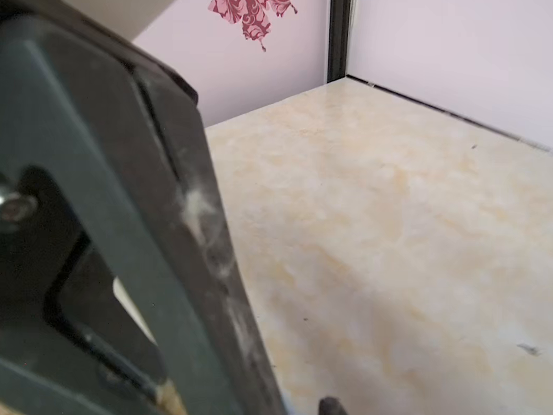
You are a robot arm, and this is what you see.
Farther one, the point at (522, 281) or the point at (356, 104)?

The point at (356, 104)

How far into the scene is the point at (197, 34), counting from the camera?

0.623 m

The point at (491, 52) closer than the point at (354, 234)? True or false?

False

Find out if the point at (546, 137) is farther than 0.25 m from the camera
True or false?

True

